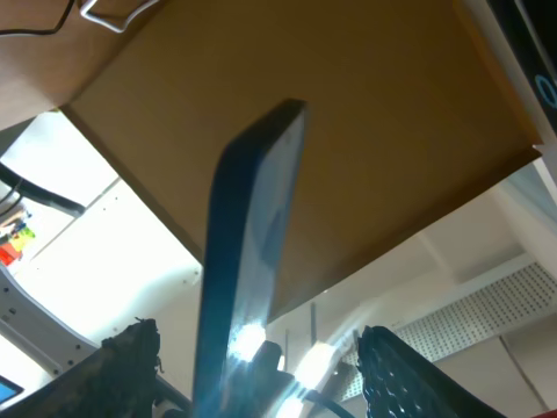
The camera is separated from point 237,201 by 7.9 centimeters.
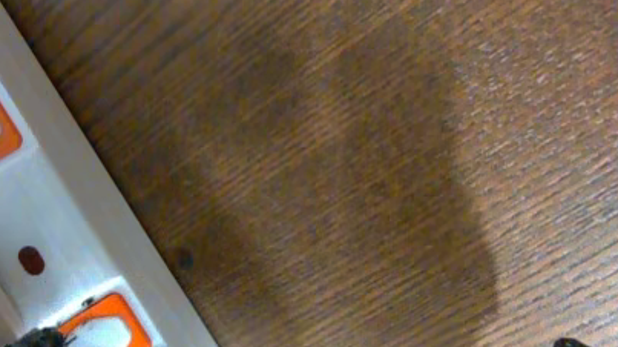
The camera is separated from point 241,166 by 12.4 centimeters.
